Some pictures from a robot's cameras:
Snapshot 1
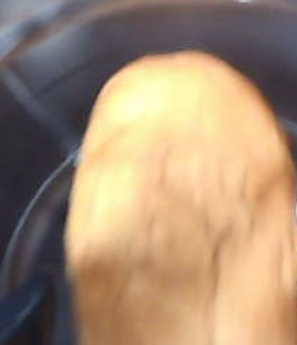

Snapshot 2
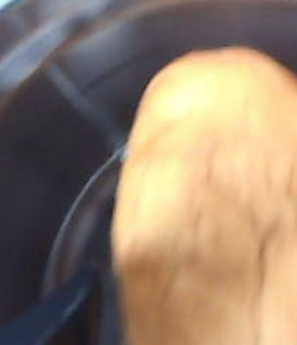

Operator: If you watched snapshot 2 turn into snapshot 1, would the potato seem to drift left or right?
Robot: left
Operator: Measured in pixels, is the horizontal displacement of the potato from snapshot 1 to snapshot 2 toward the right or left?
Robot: right
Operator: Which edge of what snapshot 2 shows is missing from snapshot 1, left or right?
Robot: left
